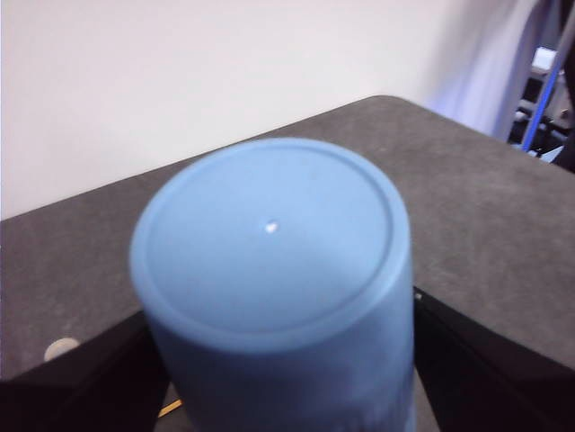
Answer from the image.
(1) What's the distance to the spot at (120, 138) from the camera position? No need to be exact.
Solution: I'd say 0.58 m.
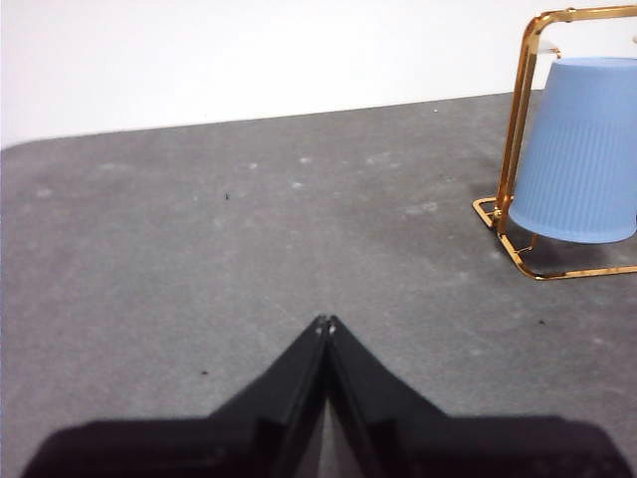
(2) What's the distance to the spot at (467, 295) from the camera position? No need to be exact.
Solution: I'd say 0.33 m.
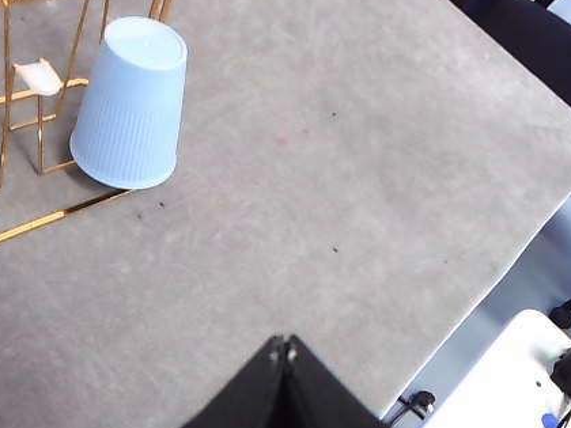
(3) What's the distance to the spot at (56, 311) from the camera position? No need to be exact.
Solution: I'd say 0.45 m.
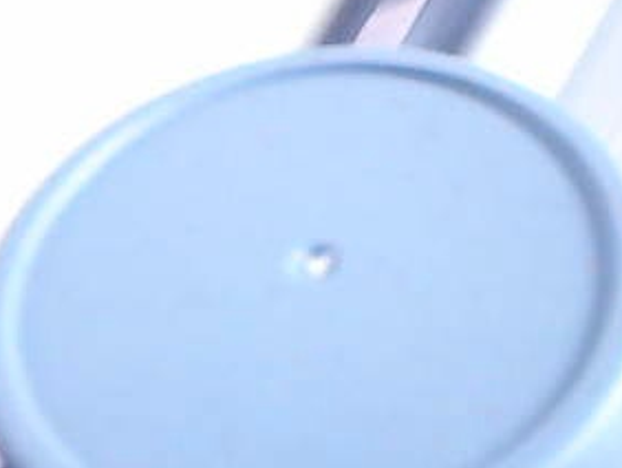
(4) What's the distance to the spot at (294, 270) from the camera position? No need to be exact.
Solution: I'd say 0.09 m.
